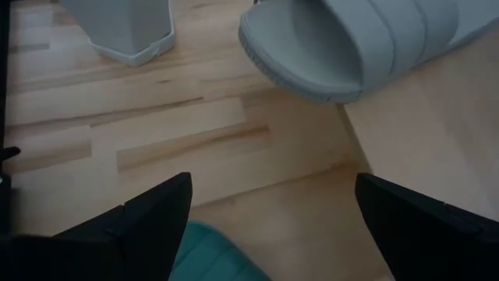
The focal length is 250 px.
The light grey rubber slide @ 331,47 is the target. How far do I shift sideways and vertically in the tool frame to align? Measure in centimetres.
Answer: 5.0 centimetres to the right; 5.8 centimetres up
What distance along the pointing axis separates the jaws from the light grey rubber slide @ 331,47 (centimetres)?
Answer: ~10.5 centimetres
